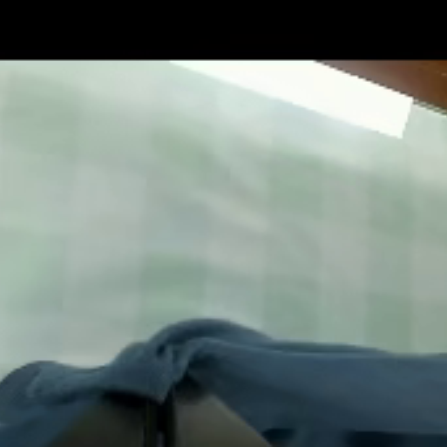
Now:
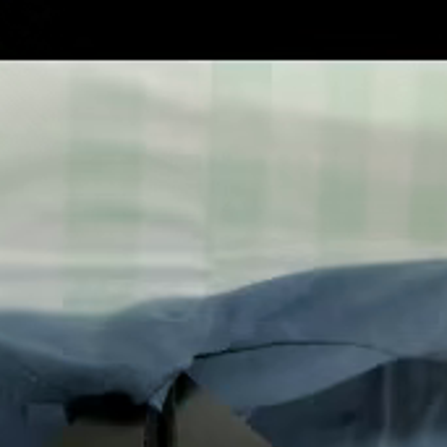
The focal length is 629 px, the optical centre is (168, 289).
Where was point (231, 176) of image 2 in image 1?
[289, 296]
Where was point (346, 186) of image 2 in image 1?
[396, 311]
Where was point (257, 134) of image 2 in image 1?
[312, 259]
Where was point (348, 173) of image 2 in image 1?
[398, 299]
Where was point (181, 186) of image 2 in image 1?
[243, 304]
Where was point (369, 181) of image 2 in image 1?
[418, 307]
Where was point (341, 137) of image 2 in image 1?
[389, 265]
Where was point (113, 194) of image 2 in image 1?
[182, 308]
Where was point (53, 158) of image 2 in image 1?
[130, 273]
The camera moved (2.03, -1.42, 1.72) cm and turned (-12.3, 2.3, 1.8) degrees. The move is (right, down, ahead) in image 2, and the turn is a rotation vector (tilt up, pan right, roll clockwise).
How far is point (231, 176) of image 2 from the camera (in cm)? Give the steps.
Match in image 1: (289, 296)
Lens distortion: small
Without the rotation = (289, 296) rotated by (12.3, -2.3, -1.8) degrees = (263, 156)
Parallax in x = 263 - 231 = 32 px
Pixels from centre = 263 - 168 = 95 px
Depth = (focal length * move right - pixels from centre * move ahead) / parallax = (629 * 2.03 - 95 * 1.72) / 32 = (1276.87 - 163.4) / 32 = 1113.47 / 32 = 34.8 cm
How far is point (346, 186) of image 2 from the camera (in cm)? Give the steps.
Match in image 1: (396, 311)
Lens distortion: small
Without the rotation = (396, 311) rotated by (12.3, -2.3, -1.8) degrees = (370, 168)
Parallax in x = 370 - 346 = 24 px
Pixels from centre = 370 - 168 = 202 px
Depth = (focal length * move right - pixels from centre * move ahead) / parallax = (629 * 2.03 - 202 * 1.72) / 24 = (1276.87 - 347.44) / 24 = 929.43 / 24 = 38.7 cm
